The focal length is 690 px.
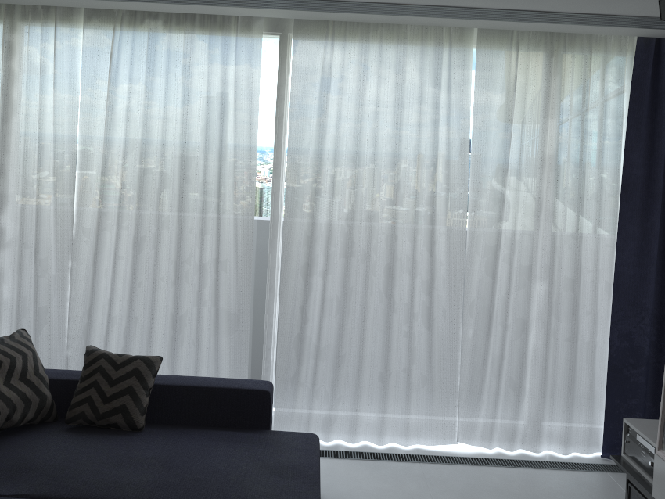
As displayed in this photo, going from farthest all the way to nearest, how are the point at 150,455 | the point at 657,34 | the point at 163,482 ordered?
the point at 657,34 → the point at 150,455 → the point at 163,482

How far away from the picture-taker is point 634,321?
4.29 metres

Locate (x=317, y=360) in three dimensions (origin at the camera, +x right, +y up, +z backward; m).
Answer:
(-0.09, -0.66, -4.28)

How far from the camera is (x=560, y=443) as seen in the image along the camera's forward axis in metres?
4.38

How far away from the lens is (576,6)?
3.41 m

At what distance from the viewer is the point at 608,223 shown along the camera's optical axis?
4.27m

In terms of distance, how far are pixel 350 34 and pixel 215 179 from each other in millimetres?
1216

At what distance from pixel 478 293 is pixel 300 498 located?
1826 mm

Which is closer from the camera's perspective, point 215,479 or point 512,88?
point 215,479

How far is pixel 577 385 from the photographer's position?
438 cm

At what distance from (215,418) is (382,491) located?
0.95 m

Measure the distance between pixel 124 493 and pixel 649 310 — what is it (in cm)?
312

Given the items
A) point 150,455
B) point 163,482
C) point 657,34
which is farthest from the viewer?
point 657,34

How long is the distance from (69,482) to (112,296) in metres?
1.50

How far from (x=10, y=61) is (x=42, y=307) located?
1516 millimetres

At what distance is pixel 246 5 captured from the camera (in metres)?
3.69

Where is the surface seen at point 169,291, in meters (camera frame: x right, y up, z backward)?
(-1.01, -0.26, -4.31)

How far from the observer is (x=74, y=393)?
354cm

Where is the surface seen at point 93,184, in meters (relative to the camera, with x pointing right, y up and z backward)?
(-1.48, 0.40, -4.22)

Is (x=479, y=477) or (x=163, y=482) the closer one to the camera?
(x=163, y=482)

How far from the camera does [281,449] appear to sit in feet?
11.3

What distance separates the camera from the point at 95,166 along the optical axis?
13.8 ft

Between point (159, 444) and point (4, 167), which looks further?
point (4, 167)
